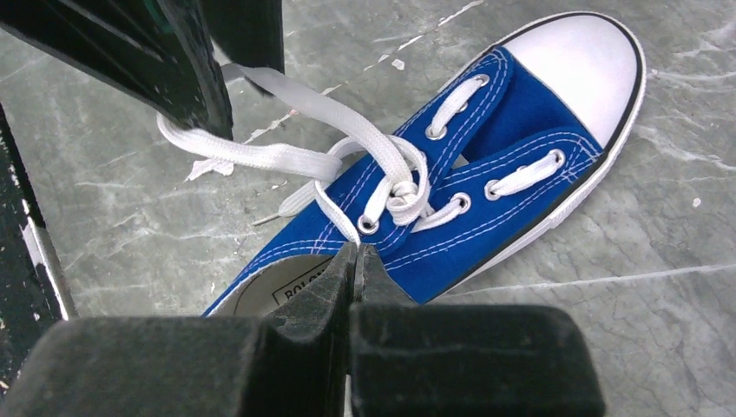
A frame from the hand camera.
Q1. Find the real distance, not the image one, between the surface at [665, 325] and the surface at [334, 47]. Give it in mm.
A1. 239 millimetres

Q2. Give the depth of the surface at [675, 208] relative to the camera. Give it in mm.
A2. 195 millimetres

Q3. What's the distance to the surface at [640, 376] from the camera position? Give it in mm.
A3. 187 millimetres

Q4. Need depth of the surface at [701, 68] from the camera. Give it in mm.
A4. 202 millimetres

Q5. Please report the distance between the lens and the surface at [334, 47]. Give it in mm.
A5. 235 millimetres

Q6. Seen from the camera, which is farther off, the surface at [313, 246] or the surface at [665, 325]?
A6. the surface at [665, 325]

